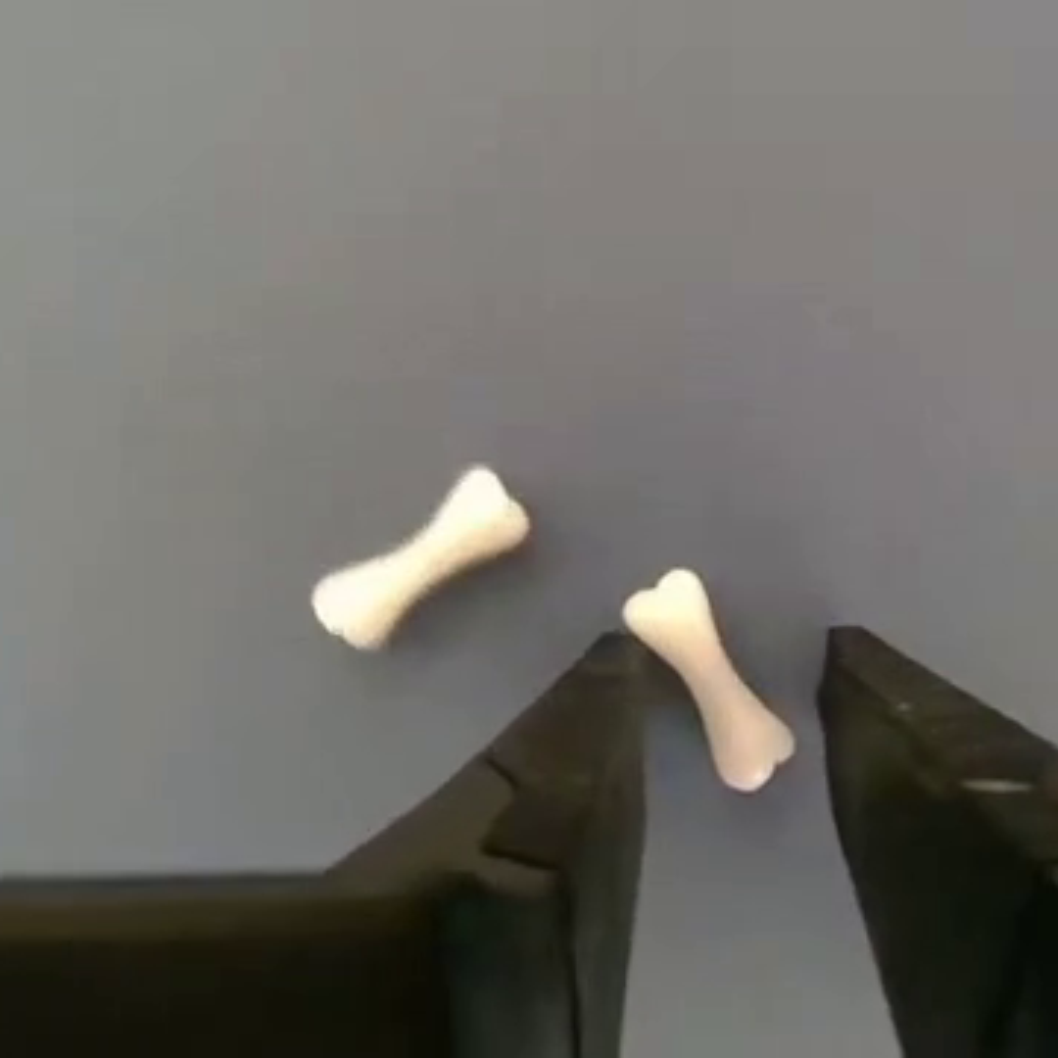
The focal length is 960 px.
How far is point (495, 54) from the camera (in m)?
0.104
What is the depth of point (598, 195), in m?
0.105
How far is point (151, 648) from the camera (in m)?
0.107
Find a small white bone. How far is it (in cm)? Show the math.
Position in the image: (668, 612)
Edge pixels: (654, 588), (769, 776)
Apparent size = sqrt((769 - 654)**2 + (776 - 588)**2) = 220 px
True size ~ 2.5 cm
Depth = focal length * true size / apparent size = 960 * 2.5 / 220 = 10.9 cm
